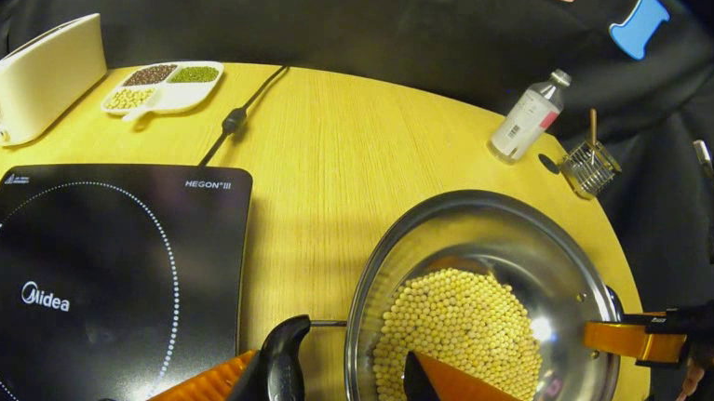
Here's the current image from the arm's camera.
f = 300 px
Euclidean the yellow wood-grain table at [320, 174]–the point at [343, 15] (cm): 29.5
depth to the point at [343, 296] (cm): 21.4
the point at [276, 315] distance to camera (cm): 18.8
